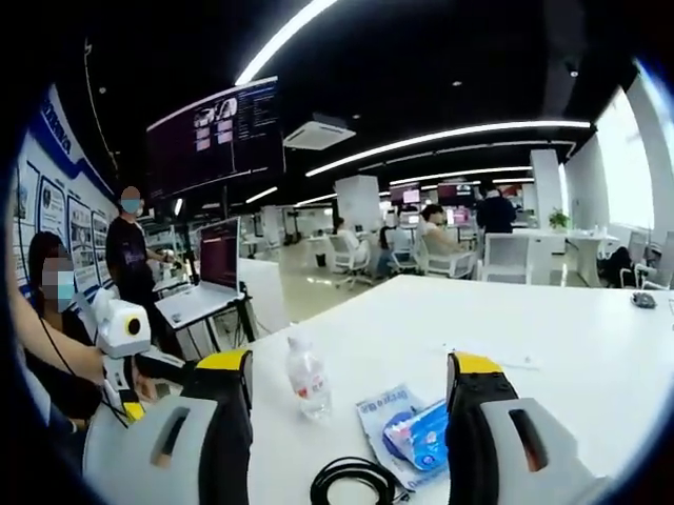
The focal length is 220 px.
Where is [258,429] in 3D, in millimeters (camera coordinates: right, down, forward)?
(-161, 316, 287)

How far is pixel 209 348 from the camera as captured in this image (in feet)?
4.663

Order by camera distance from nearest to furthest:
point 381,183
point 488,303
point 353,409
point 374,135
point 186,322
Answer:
1. point 353,409
2. point 186,322
3. point 488,303
4. point 374,135
5. point 381,183

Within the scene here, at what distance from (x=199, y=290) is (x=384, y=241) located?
9.757ft

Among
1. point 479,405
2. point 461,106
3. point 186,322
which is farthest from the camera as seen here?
point 461,106

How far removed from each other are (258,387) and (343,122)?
3.451 metres

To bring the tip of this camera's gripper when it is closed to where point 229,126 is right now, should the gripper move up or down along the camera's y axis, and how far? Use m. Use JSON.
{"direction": "up", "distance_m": 0.477}

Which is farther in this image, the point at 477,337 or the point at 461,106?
the point at 461,106

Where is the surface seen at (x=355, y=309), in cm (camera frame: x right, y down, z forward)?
(3.1, 20.6, 83.8)

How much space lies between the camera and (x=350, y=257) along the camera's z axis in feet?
11.056

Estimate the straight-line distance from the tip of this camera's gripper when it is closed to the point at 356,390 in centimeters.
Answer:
34.9

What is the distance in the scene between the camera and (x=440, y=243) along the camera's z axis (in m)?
2.457

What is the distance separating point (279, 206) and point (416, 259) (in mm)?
4131

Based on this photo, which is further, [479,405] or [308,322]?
[308,322]

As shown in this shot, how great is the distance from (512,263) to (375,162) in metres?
4.836

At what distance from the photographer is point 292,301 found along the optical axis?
330.7 cm

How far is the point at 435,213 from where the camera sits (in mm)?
2521

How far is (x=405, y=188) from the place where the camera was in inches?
139.40

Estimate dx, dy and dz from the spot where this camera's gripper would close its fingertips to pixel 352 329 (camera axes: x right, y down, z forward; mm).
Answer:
(4, 178, 551)

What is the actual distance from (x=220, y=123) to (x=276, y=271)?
170.8 cm

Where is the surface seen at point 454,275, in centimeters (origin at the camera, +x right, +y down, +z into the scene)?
(123.6, 21.8, 235.4)

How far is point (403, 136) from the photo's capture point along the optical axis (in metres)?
3.870

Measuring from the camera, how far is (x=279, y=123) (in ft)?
1.894

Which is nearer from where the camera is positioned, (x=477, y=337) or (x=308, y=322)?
(x=477, y=337)

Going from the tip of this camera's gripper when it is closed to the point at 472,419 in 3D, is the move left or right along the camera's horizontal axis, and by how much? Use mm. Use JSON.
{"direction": "right", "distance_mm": 32}

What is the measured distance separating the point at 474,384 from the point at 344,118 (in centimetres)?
360.7

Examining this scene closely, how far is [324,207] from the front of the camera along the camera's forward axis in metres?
5.962
